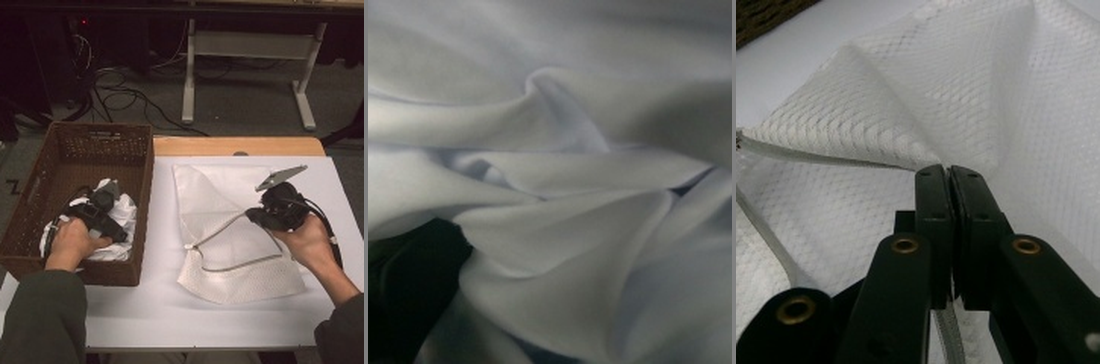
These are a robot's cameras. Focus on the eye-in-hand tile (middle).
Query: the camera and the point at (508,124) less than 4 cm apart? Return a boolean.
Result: false
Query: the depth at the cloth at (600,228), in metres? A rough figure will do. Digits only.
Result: 0.07
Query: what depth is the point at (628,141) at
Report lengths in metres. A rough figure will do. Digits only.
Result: 0.07
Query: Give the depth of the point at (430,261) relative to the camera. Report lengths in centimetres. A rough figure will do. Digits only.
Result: 8
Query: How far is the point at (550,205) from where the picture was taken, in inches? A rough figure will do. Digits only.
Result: 3
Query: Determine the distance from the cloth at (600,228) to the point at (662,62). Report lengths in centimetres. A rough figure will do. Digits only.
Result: 4
